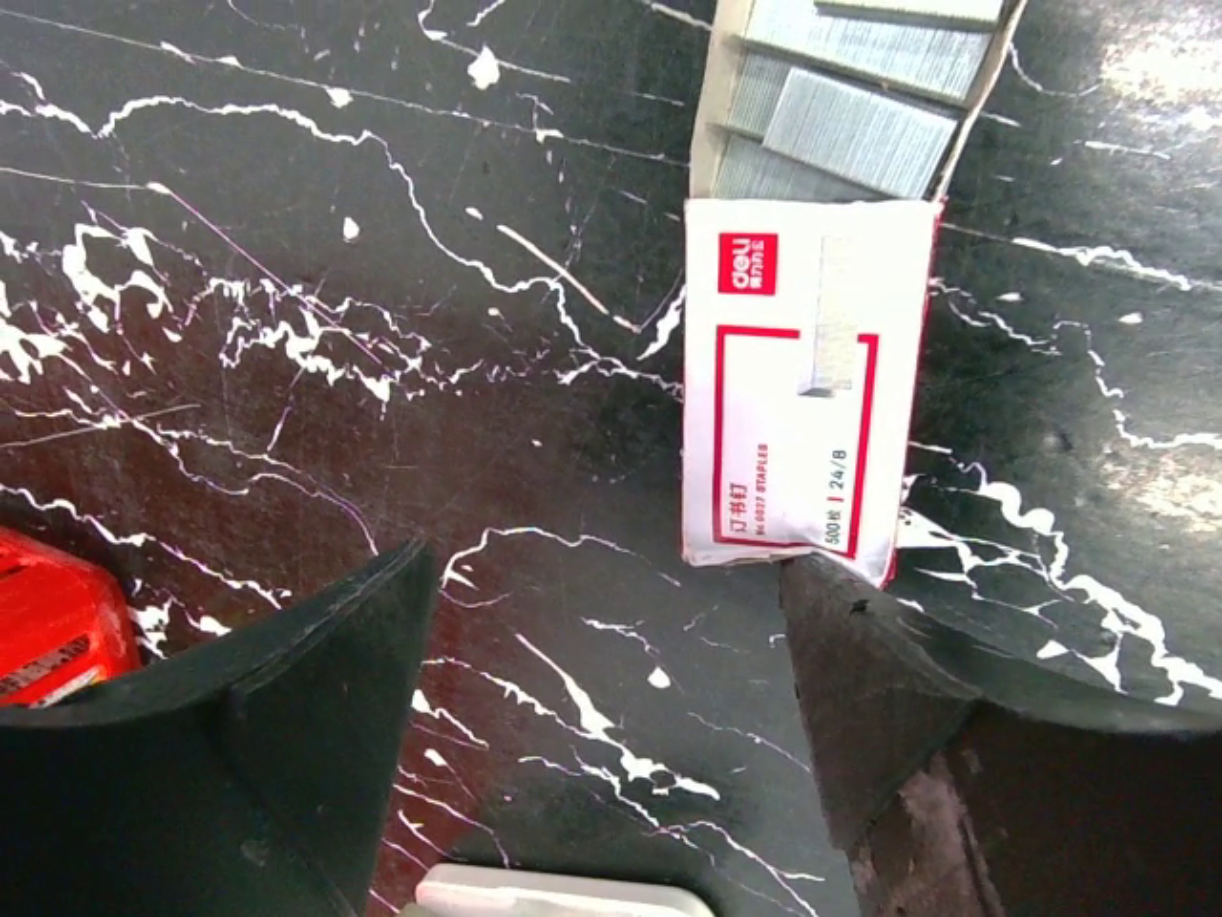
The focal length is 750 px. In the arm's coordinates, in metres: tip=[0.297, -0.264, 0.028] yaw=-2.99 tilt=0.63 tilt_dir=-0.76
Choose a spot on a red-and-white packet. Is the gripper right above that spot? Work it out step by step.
Red-and-white packet: at (812, 392)
Going straight down, the gripper lands at: (638, 525)
Offset right in the picture ≈ 0.038 m
Offset up in the picture ≈ 0.041 m
Picture right, in the arm's axes = (cos(yaw), sin(yaw)) = (cos(-2.99), sin(-2.99)) = (-0.989, -0.151)
Picture up, in the arm's axes = (-sin(yaw), cos(yaw)) = (0.151, -0.989)
Move = offset right × picture right + offset up × picture up = 0.038 × (-0.989, -0.151) + 0.041 × (0.151, -0.989) = (-0.031, -0.046) m
Target = tip + move = (0.297, -0.264) + (-0.031, -0.046) = (0.266, -0.310) m
Length of the move = √((-0.031)² + (-0.046)²) = 0.055 m
Lined up (within 0.02 m)? 0.055 ≥ 0.02, so no
